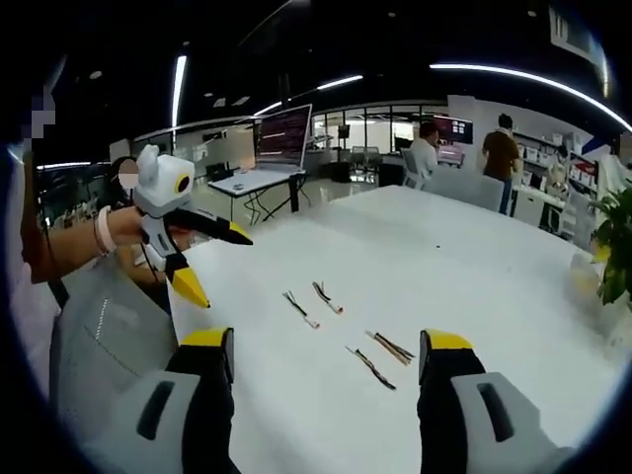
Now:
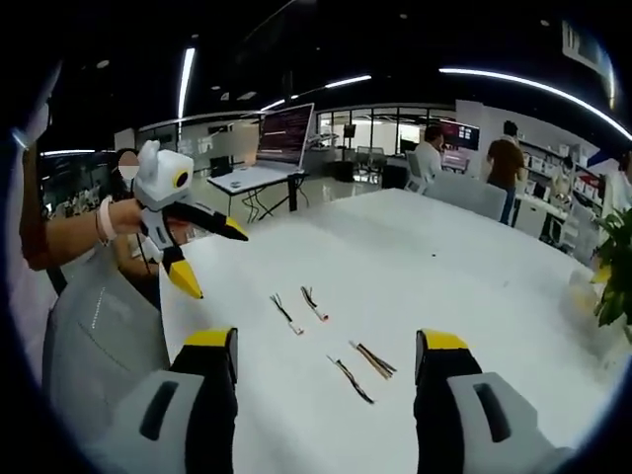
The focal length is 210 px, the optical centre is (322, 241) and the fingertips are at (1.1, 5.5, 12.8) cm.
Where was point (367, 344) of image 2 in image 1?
[383, 333]
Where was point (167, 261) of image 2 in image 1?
[170, 268]
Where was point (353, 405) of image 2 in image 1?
[372, 393]
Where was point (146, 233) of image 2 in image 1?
[147, 241]
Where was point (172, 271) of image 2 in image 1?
[176, 278]
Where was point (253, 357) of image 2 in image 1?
[263, 355]
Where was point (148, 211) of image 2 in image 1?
[149, 218]
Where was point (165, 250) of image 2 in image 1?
[168, 257]
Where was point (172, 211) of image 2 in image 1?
[173, 219]
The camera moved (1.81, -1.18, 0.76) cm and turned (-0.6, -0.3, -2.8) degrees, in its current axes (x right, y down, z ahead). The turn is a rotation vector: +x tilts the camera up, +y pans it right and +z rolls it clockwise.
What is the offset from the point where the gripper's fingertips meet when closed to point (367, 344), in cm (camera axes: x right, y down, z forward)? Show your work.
Match in image 1: (383, 333)
Lens distortion: too large to triangulate
Estimated depth ≈ 26.7 cm
Right of the camera ≈ 6.5 cm
Down from the camera ≈ 14.7 cm
Offset = (right, down, depth) − fingertips = (6.5, 14.7, 26.7) − (1.1, 5.5, 12.8) = (5.4, 9.2, 13.9) cm
Between the fingers? no
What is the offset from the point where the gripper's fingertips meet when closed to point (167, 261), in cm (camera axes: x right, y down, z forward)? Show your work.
Match in image 1: (170, 268)
Lens distortion: too large to triangulate
Estimated depth ≈ 19.2 cm
Right of the camera ≈ -17.8 cm
Down from the camera ≈ 2.3 cm
Offset = (right, down, depth) − fingertips = (-17.8, 2.3, 19.2) − (1.1, 5.5, 12.8) = (-18.9, -3.2, 6.4) cm
Between the fingers? no
